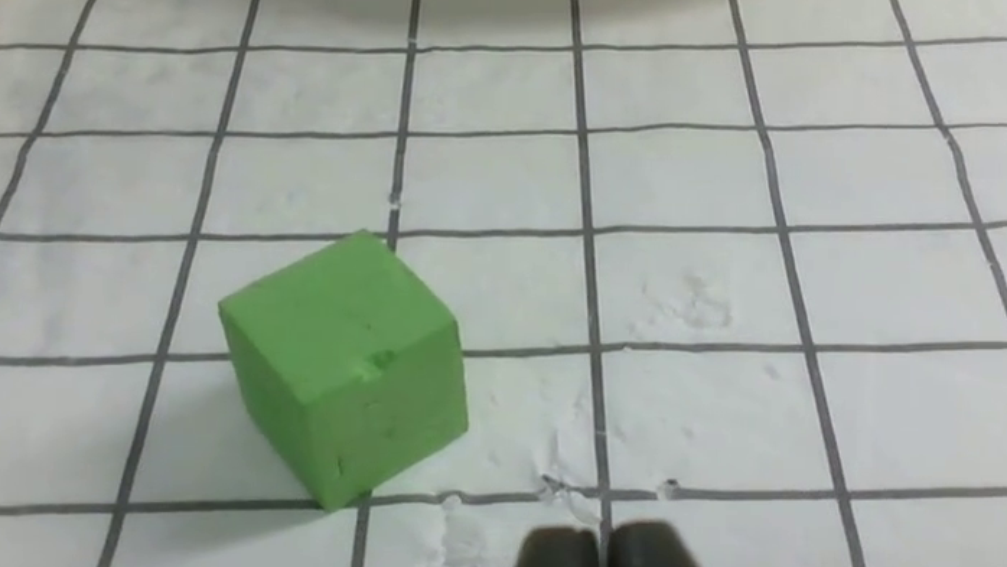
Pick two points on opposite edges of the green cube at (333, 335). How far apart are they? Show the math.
True size ≈ 4.7 cm
Endpoints: (291, 264), (412, 465)
Size in pixels = sqrt((412 - 291)^2 + (465 - 264)^2) = 235 px
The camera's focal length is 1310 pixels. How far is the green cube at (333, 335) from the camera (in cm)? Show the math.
Depth = focal length * true size / size in pixels = 1310 * 4.7 / 235 = 26.2 cm
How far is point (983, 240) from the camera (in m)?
0.318
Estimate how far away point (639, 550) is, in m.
0.108
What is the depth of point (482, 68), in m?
0.372
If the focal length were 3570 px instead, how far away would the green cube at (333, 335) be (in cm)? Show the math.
Depth = focal length * true size / size in pixels = 3570 * 4.7 / 235 = 71.4 cm
